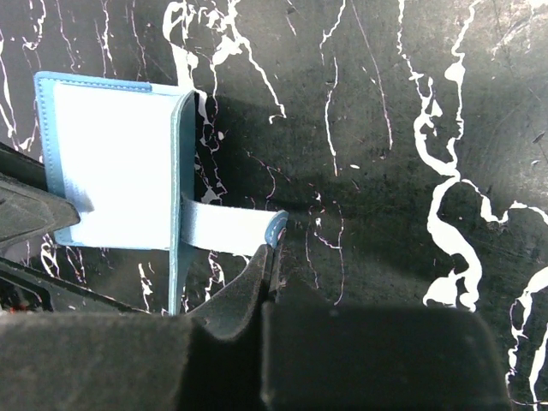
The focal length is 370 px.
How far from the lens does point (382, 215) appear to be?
0.574 ft

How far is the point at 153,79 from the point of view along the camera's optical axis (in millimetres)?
225

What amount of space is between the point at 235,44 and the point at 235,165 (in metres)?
0.063

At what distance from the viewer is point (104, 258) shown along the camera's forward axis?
12.21 inches

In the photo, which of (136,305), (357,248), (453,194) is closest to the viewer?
(453,194)

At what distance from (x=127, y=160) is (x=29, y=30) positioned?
0.153m

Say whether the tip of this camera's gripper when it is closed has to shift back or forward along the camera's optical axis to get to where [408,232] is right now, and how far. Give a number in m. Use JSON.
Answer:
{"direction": "forward", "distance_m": 0.021}

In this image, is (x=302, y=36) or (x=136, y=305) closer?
(x=302, y=36)

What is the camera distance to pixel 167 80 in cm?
22.0

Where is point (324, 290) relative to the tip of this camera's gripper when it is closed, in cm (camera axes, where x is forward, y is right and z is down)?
(5.6, 2.8, 2.8)

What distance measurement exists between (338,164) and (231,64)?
7.7 cm

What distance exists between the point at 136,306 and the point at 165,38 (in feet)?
0.682

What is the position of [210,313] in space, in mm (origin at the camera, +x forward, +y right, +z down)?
(79, -13, 23)

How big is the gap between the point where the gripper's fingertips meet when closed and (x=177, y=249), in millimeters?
73

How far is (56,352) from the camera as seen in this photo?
0.032 m

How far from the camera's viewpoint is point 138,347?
0.032m

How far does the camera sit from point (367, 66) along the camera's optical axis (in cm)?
15.9

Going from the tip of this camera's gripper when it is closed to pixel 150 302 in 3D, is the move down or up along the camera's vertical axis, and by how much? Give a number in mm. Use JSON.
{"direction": "down", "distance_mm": 57}

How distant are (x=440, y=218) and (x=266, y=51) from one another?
114 mm

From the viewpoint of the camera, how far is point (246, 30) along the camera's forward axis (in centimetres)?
18.4

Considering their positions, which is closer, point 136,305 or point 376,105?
point 376,105

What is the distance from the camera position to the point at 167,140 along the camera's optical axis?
0.200m

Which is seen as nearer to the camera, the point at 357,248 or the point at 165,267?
the point at 357,248

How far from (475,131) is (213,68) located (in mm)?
133

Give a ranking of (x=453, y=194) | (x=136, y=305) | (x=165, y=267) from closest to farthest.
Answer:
(x=453, y=194), (x=165, y=267), (x=136, y=305)

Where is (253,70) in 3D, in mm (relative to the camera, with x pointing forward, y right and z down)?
(188, -10, -68)

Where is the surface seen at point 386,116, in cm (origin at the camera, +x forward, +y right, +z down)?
(16.1, 5.0, -3.9)
